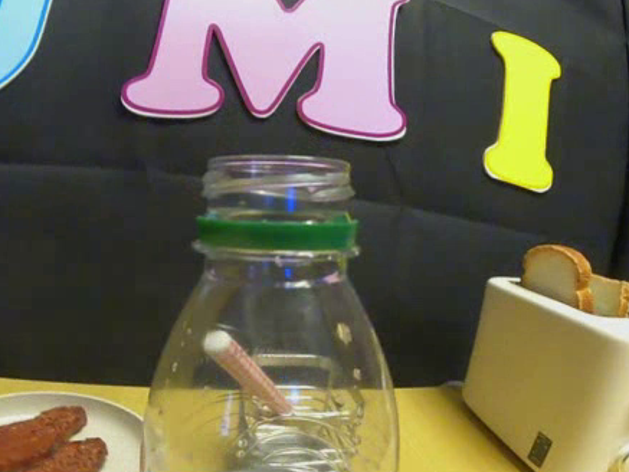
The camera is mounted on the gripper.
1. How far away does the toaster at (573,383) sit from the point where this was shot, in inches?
It's 12.2 inches away.
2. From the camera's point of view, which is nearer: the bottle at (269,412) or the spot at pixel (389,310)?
That's the bottle at (269,412).
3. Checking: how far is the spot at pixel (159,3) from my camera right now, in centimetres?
About 49.0 centimetres.
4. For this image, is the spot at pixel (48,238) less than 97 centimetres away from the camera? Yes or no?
yes
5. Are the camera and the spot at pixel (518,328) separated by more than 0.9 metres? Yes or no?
no
